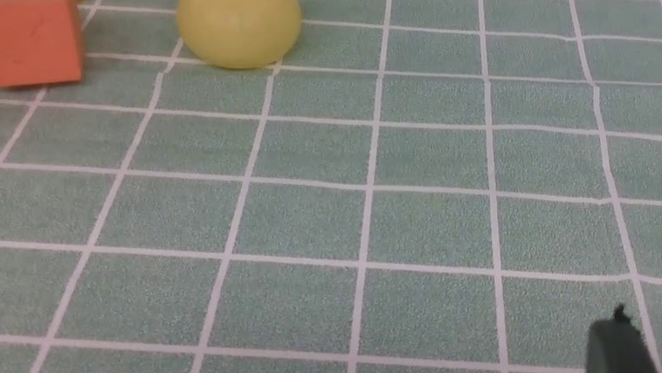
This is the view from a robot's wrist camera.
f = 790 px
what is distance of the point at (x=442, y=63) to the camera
14.3 in
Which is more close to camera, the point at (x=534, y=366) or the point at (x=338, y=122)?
the point at (x=534, y=366)
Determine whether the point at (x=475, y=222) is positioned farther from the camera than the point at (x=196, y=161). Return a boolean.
false
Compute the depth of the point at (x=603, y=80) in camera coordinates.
13.1 in
